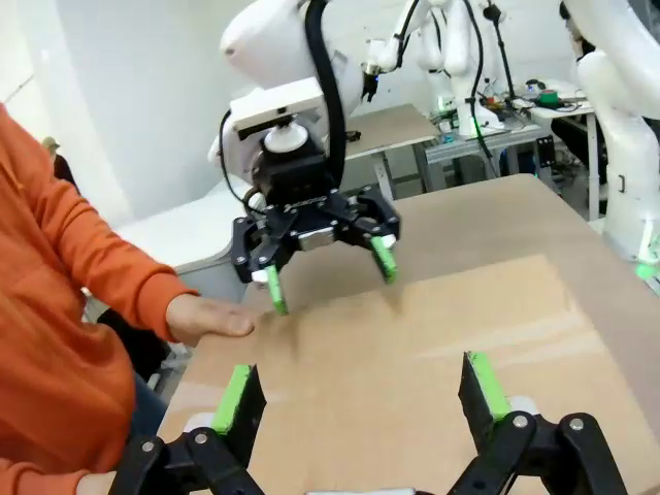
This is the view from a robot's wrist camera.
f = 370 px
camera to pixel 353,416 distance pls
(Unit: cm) 23
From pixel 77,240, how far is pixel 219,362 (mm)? 233
